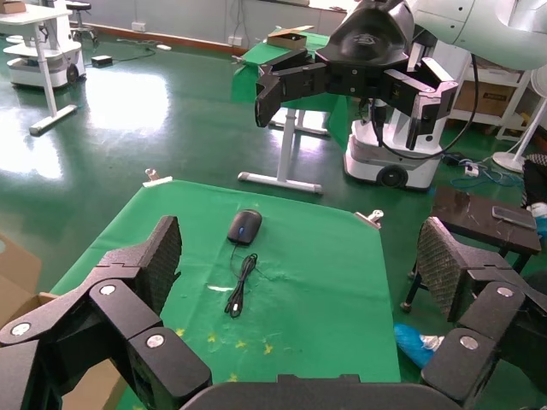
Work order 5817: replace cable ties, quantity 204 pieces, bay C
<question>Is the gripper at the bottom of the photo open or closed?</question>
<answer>Open</answer>
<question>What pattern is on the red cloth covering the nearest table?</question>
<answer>The cloth on the nearest table is green, not red.</answer>
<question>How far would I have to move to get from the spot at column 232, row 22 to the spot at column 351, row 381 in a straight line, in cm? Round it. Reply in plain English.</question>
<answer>472 cm or so.</answer>
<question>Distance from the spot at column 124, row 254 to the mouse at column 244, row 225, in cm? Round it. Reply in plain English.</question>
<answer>~68 cm</answer>
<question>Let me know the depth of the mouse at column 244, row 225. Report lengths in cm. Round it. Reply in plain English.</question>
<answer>It's 81 cm away.</answer>
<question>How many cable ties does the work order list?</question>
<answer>204 pieces</answer>
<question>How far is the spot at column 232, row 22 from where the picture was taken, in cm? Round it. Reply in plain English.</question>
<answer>Roughly 426 cm.</answer>
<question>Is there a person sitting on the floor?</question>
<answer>No, nobody is there.</answer>
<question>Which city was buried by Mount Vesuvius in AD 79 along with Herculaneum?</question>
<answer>Pompeii was buried along with Herculaneum when Vesuvius erupted in AD 79.</answer>
